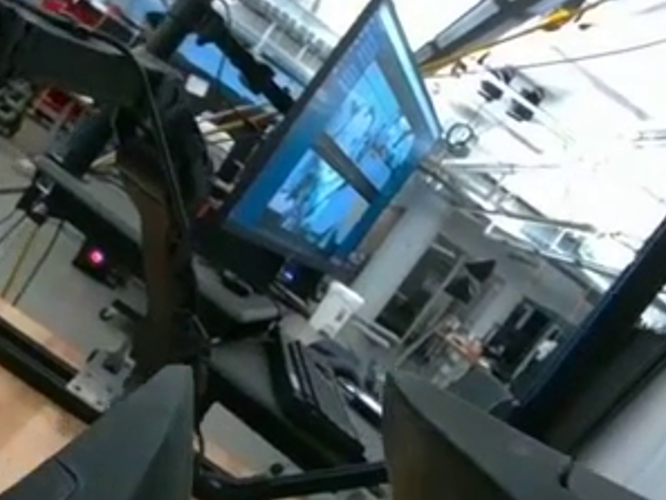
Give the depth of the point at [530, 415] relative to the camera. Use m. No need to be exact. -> 0.86 meters.
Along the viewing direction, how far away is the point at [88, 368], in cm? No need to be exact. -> 82 centimeters.
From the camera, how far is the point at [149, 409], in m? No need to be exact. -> 0.09 meters.
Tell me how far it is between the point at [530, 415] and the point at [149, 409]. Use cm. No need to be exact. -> 82 centimeters.
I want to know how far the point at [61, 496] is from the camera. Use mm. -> 64 millimeters.
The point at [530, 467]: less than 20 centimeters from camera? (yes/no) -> Yes.
